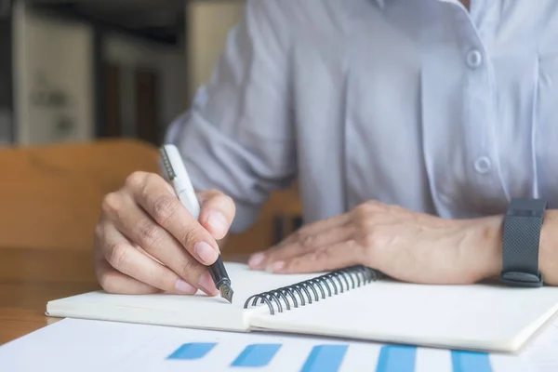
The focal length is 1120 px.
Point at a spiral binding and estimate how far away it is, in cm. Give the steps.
Pixel: (316, 287)
Opposite edges: (244, 306), (383, 274)
Apparent span = √((383 - 244)² + (306 - 274)²) = 143 px
True span ≈ 9.2 cm
Distance from the camera = focal length × true span / apparent span = 1120 × 9.2 / 143 = 72.1 cm
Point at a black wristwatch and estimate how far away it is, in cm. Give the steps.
Pixel: (523, 243)
Opposite edges: (519, 285), (525, 199)
Apparent span = √((525 - 519)² + (285 - 199)²) = 86 px
True span ≈ 5.9 cm
Distance from the camera = focal length × true span / apparent span = 1120 × 5.9 / 86 = 76.8 cm
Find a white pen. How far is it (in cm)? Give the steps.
Pixel: (194, 209)
Opposite edges: (166, 146), (232, 302)
Apparent span = √((232 - 166)² + (302 - 146)²) = 169 px
True span ≈ 12.0 cm
Distance from the camera = focal length × true span / apparent span = 1120 × 12.0 / 169 = 79.5 cm
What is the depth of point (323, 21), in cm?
100.5
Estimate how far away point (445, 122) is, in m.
0.919
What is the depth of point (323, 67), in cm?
99.9
